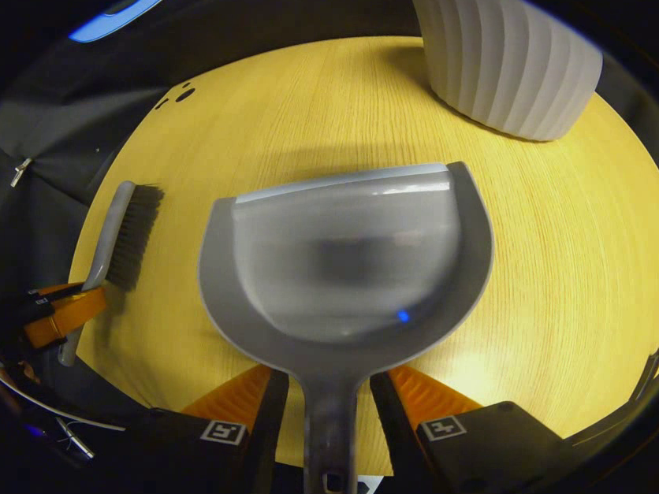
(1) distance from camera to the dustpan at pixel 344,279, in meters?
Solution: Around 0.173 m.
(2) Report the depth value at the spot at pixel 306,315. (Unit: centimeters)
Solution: The camera is 16.8 cm from the spot at pixel 306,315.
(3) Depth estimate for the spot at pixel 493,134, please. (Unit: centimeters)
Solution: Roughly 19.8 cm.
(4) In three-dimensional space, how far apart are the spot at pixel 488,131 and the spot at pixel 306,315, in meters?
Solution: My estimate is 0.270 m.
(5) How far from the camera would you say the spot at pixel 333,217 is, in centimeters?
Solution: About 18.3 cm from the camera.
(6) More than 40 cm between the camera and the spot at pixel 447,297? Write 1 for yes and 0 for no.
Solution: 0
